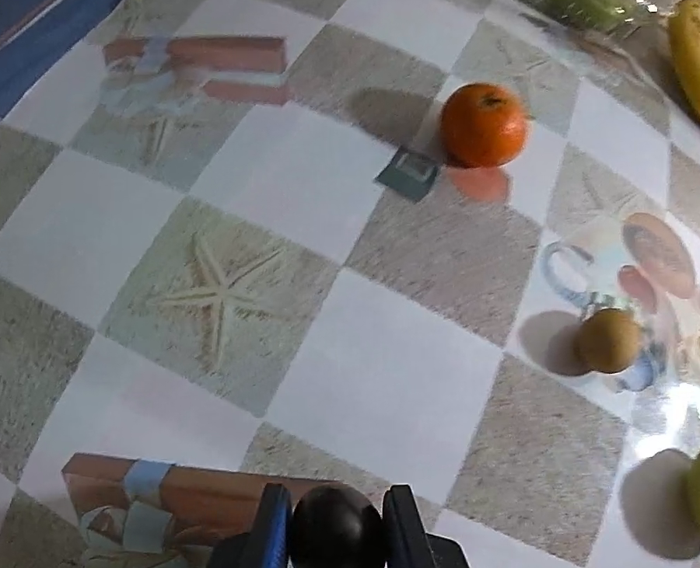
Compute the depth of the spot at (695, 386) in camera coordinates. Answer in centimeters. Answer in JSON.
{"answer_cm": 18.0}
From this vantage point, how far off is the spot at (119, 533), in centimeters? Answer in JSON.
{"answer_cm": 12.3}
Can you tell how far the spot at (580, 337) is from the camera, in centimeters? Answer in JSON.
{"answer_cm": 17.0}
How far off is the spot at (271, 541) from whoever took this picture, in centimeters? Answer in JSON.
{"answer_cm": 8.2}
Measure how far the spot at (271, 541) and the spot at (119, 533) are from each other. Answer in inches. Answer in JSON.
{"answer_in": 3.0}
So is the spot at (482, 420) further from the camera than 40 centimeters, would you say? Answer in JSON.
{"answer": false}
